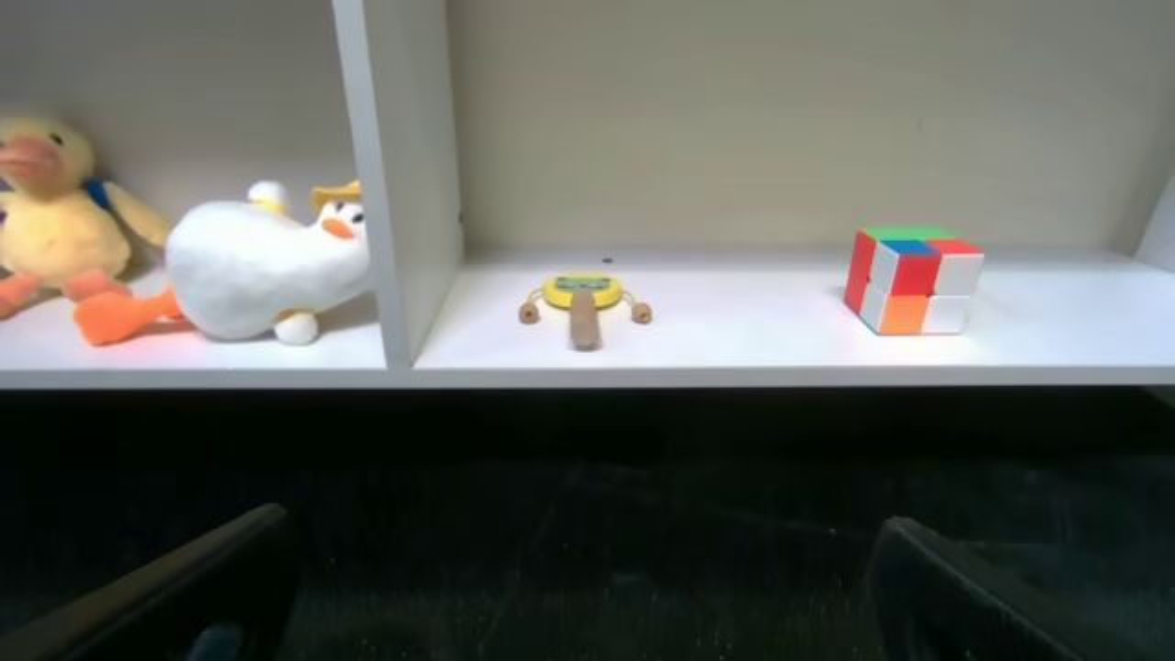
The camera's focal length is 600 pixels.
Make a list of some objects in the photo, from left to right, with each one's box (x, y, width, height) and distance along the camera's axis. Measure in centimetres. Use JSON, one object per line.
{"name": "yellow duck plush toy", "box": [0, 119, 171, 200], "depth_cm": 37.9}
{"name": "white duck plush toy", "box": [75, 182, 296, 163], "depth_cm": 32.6}
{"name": "yellow rattle drum", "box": [520, 272, 132, 79], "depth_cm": 37.5}
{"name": "colorful puzzle cube", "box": [845, 228, 139, 106], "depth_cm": 33.5}

